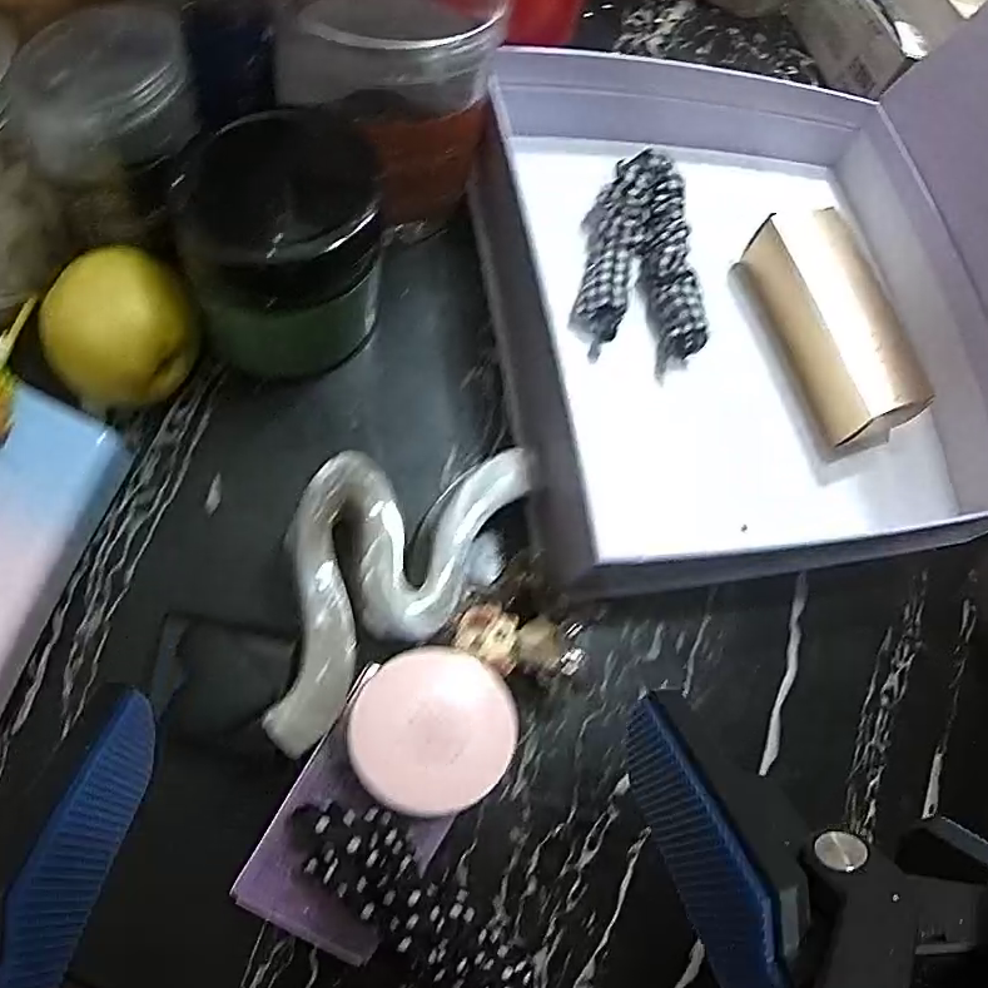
If objects were handed over in order from the top of the image to the bottom, which of the dark green jar or the pearly wavy clip would be handed over first? the dark green jar
Suppose the gold carton near (839, 332) gets nudged to the right in the picture; would it end up more centred? no
Which half of the frame is the worse place to drop a tool that must not touch the pearly wavy clip, right or left? left
From the camera's spot, on which side of the purple card near (291, 882) should I tell someone to look for the yellow-green apple, right or left? left
